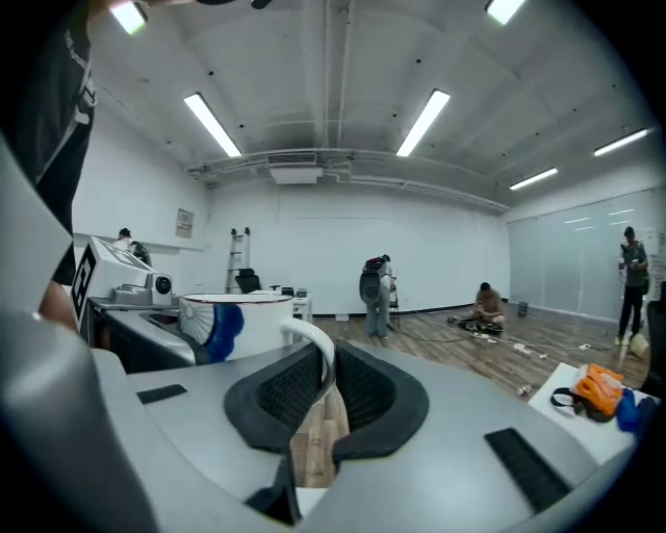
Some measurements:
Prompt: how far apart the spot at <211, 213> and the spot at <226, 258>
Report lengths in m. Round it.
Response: about 1.3 meters

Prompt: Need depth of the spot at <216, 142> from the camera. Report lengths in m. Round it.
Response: about 2.2 meters

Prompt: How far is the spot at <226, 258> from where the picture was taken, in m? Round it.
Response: about 3.4 meters

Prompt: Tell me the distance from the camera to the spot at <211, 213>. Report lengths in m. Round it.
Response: about 3.4 meters

